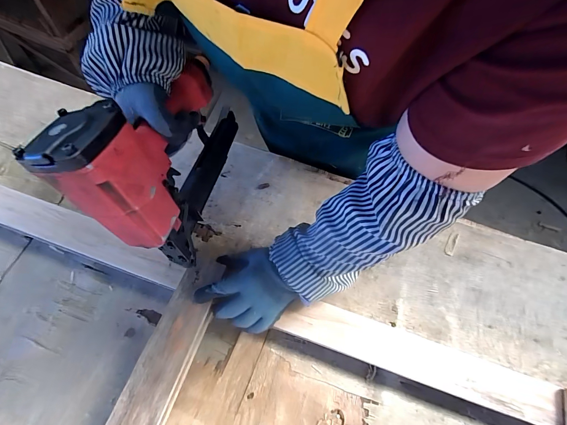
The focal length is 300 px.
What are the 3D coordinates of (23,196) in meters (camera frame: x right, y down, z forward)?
(-0.454, -0.028, 0.520)

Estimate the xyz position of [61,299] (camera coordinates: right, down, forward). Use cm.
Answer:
(-36.6, 14.3, 49.1)

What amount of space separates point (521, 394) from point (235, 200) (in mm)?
530

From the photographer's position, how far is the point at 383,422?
43.8 centimetres

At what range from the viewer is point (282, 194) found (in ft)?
1.925

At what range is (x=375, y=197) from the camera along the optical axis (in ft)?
0.915

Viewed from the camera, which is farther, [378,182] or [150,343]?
[150,343]

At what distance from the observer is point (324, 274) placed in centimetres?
39.9

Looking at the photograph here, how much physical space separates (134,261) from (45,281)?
6.59 inches

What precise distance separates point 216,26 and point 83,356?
0.499 metres

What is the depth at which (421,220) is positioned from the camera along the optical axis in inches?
10.16

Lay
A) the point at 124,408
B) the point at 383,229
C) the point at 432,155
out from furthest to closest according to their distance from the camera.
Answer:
the point at 124,408 > the point at 383,229 > the point at 432,155

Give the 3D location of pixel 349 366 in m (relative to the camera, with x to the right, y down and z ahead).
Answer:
(0.102, 0.238, 0.465)

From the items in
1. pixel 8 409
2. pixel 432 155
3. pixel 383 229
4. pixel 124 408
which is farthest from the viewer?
pixel 8 409

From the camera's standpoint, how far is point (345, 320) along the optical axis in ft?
1.550

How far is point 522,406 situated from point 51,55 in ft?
6.220

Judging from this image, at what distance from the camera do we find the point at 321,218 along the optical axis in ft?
1.207

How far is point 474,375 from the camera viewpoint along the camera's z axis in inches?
16.99

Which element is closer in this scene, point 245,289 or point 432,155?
point 432,155

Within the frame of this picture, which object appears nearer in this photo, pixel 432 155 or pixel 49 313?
pixel 432 155

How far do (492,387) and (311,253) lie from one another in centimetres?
32.3

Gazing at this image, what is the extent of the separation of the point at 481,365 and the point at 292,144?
49.9cm

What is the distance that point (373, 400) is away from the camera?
448 millimetres
